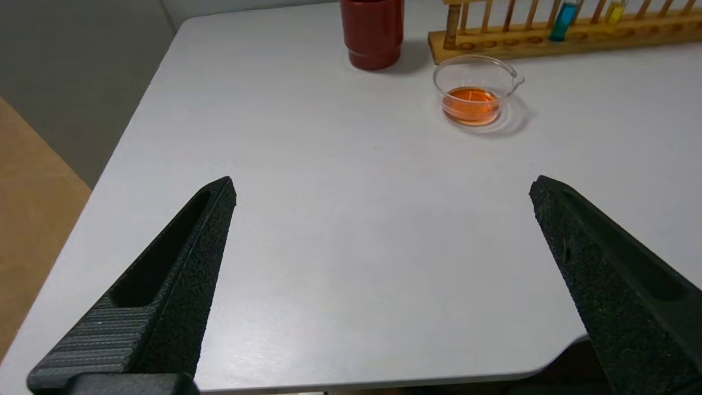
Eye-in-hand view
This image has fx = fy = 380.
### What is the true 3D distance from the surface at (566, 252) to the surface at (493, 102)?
328mm

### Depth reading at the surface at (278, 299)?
305mm

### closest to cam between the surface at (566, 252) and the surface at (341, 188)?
the surface at (566, 252)

